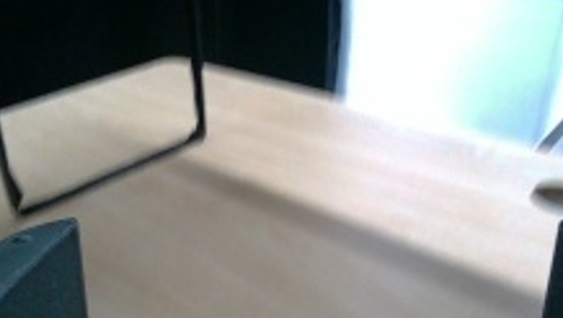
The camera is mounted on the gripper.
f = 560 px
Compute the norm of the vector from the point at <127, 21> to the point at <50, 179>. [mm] 1230 mm
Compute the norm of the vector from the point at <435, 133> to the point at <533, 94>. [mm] 1390 mm
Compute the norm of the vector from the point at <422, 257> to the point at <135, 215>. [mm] 215 mm
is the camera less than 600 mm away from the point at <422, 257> yep
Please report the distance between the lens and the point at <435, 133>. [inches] 22.4 in
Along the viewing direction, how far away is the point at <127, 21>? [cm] 162.1 cm
